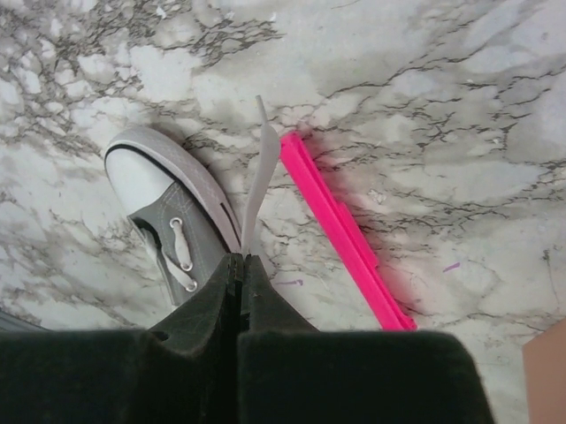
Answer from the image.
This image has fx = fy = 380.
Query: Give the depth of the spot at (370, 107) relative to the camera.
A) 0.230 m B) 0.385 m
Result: A)
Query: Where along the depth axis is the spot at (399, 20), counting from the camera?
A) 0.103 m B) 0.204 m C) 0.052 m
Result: B)
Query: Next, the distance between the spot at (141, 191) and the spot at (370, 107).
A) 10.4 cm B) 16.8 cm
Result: B)
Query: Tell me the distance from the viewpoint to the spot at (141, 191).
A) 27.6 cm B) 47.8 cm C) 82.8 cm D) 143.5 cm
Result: A)
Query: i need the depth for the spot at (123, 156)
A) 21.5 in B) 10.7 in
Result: B)
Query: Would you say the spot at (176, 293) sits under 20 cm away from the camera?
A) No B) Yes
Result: A)
